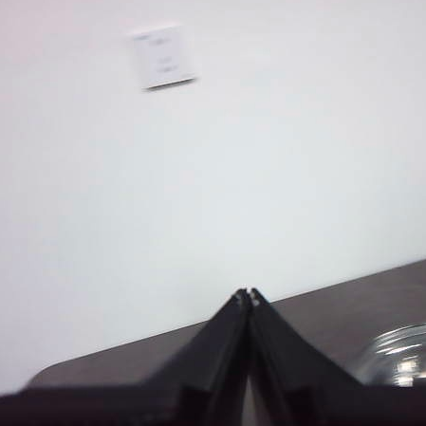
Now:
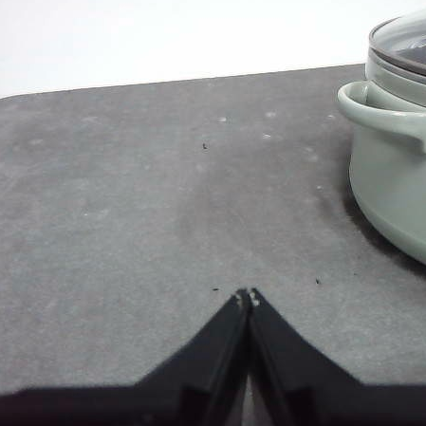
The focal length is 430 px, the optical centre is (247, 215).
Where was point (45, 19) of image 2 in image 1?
[80, 301]
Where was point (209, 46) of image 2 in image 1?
[213, 291]
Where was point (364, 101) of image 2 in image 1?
out of view
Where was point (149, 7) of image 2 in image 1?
[163, 275]
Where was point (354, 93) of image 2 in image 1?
out of view
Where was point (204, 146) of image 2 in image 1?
hidden
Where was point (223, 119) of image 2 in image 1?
hidden
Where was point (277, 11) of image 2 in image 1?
[264, 256]
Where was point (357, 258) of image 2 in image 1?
out of view
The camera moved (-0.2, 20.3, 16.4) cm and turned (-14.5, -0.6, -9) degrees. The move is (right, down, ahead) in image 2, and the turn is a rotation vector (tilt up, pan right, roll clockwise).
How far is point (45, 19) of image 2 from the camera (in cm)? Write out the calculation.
Same point in image 1: (80, 301)
Lens distortion: small
Without the rotation = (80, 301) rotated by (14.5, 0.6, 9) degrees = (84, 165)
Disparity in y = 165 - 19 = 146 px
Pixels from centre = 165 - 215 = -50 px
Depth = (focal length · move down - pixels from centre · move ahead) / disparity = (430 · 20.3 - (-50) · 16.4) / 146 = (8729 - (-820)) / 146 = 9549 / 146 = 65.4 cm
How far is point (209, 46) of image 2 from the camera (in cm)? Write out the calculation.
Same point in image 1: (213, 291)
Lens distortion: small
Without the rotation = (213, 291) rotated by (14.5, 0.6, 9) degrees = (215, 176)
Disparity in y = 176 - 46 = 130 px
Pixels from centre = 176 - 215 = -39 px
Depth = (focal length · move down - pixels from centre · move ahead) / disparity = (430 · 20.3 - (-39) · 16.4) / 130 = (8729 - (-639.6)) / 130 = 9368.6 / 130 = 72.1 cm
